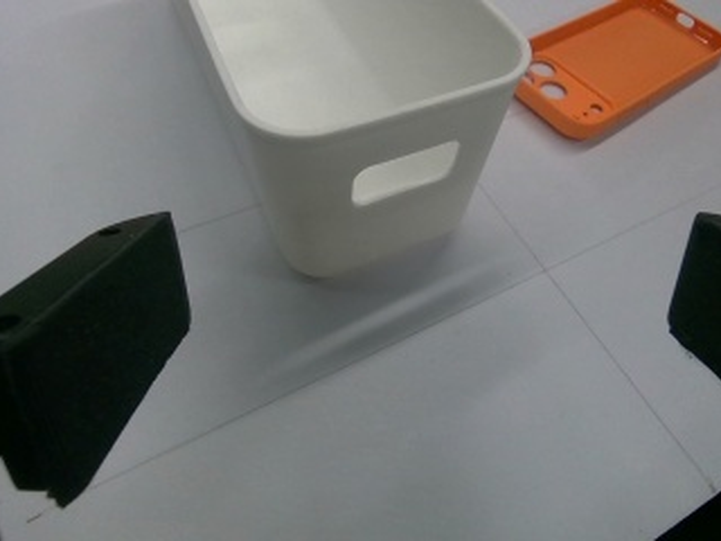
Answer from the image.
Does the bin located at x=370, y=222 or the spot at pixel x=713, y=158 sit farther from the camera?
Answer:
The spot at pixel x=713, y=158 is deeper.
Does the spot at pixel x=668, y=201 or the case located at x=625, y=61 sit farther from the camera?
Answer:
The case located at x=625, y=61 is deeper.
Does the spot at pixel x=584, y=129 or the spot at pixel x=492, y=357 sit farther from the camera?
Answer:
The spot at pixel x=584, y=129 is deeper.
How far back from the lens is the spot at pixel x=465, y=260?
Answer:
Looks like 0.225 m.
